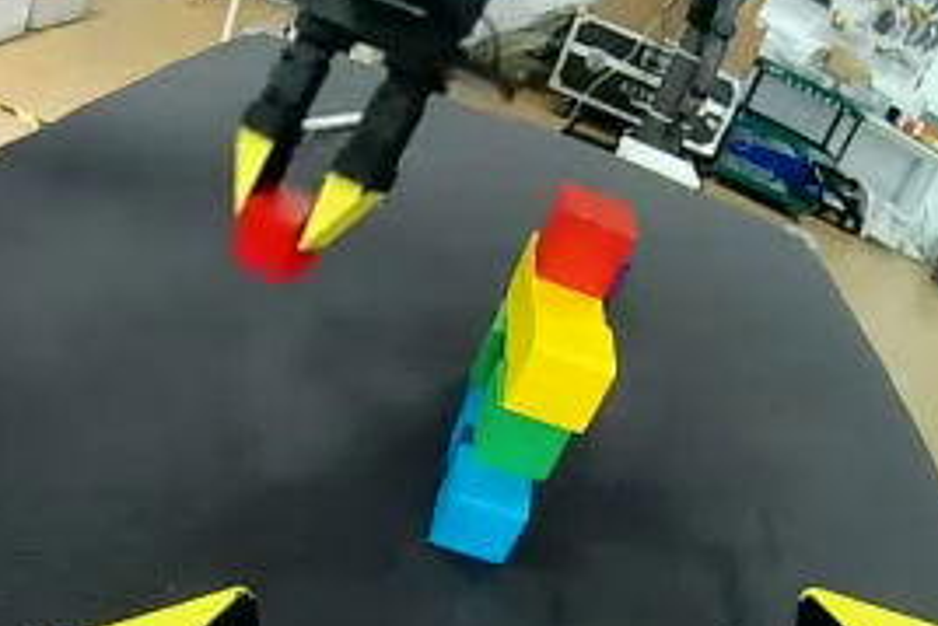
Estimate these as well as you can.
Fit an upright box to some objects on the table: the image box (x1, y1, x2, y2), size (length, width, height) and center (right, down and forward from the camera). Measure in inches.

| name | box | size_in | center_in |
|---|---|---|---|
| blue block | [430, 444, 532, 563] | [1.3, 0.8, 1.2] | [0.1, 3.0, 10.7] |

